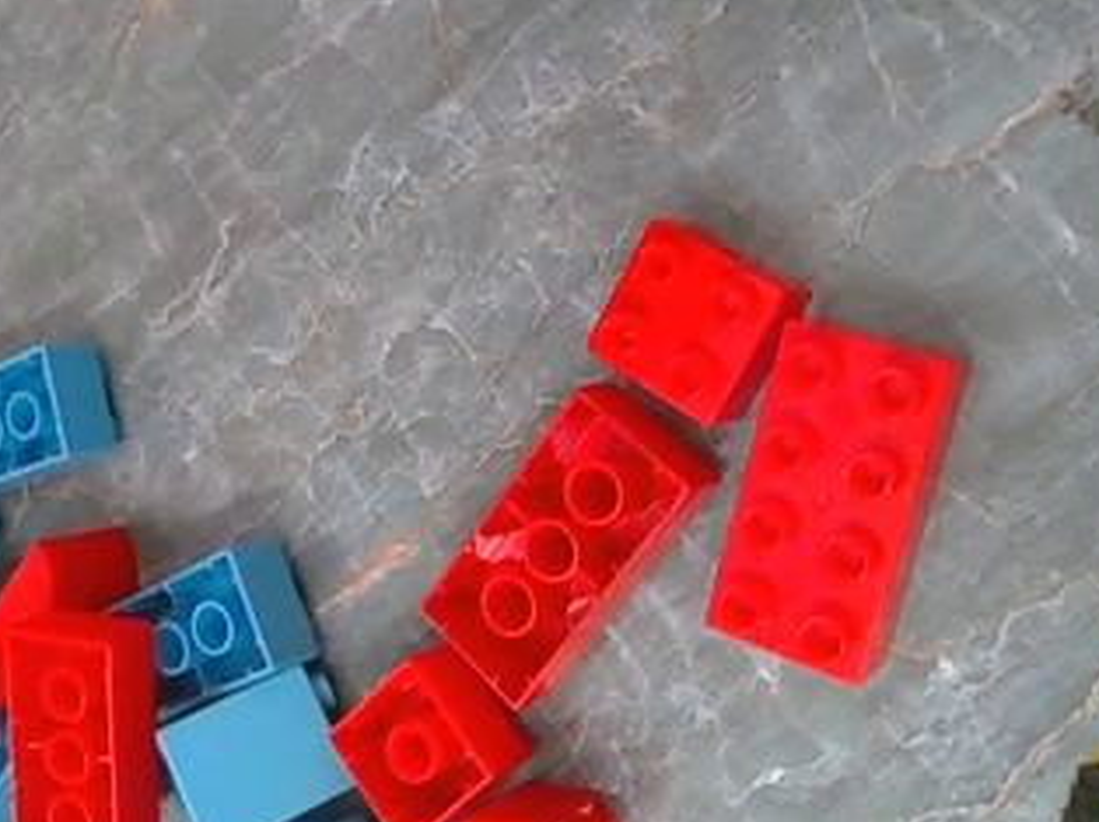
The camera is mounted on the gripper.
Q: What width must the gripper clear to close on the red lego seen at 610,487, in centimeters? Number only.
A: 3.4
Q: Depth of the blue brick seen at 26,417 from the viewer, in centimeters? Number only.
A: 38.1
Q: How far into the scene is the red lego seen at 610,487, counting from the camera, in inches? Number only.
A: 11.4
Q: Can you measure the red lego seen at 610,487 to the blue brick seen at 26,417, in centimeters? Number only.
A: 17.3
